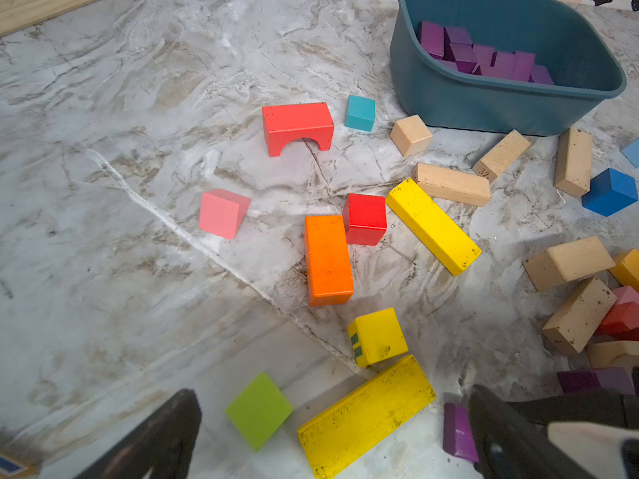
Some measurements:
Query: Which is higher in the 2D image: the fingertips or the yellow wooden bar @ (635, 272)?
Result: the yellow wooden bar @ (635, 272)
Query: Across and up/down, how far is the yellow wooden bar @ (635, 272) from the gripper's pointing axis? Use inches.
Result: 10.9 inches to the right / 1.7 inches down
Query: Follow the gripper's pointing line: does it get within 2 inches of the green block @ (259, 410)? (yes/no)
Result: no
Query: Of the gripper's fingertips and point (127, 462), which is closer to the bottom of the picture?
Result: point (127, 462)
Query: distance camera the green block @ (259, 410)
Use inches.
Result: 6.3 inches
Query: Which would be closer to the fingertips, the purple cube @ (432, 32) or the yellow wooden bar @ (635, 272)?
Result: the yellow wooden bar
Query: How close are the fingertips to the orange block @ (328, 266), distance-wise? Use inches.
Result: 3.7 inches
